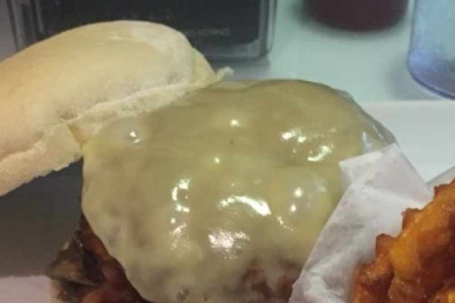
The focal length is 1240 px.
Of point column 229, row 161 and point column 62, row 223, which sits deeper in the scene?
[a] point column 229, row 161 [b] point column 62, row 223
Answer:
[b] point column 62, row 223
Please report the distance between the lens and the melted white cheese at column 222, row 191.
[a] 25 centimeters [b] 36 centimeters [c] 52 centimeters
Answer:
[b] 36 centimeters
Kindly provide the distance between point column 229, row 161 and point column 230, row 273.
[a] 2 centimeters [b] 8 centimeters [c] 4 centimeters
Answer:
[c] 4 centimeters
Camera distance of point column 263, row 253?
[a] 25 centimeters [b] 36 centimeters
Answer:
[b] 36 centimeters
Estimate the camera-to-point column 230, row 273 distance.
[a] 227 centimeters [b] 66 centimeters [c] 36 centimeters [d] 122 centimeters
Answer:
[c] 36 centimeters
